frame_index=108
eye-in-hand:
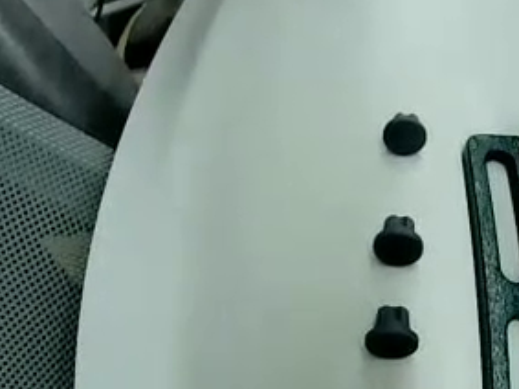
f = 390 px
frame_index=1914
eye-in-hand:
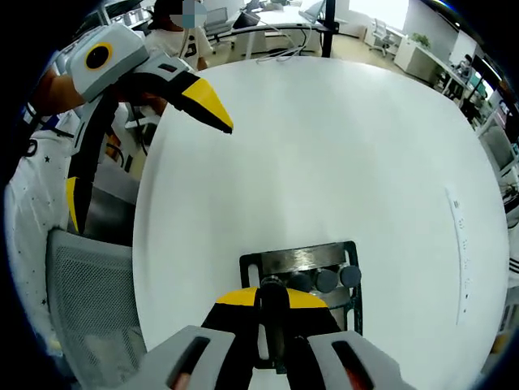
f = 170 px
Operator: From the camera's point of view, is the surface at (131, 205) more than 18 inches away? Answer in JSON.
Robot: {"value": false}
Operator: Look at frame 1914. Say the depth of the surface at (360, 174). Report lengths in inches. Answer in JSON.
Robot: {"value_in": 8.7}
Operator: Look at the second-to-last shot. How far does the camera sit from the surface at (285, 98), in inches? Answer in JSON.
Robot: {"value_in": 7.9}
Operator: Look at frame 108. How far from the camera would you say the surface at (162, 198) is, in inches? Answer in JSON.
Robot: {"value_in": 7.5}
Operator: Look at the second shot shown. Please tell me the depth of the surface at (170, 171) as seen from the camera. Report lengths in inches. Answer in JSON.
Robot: {"value_in": 9.7}
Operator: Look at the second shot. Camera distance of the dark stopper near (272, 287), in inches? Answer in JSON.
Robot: {"value_in": 4.6}
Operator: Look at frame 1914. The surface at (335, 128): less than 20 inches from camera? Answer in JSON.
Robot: {"value": true}
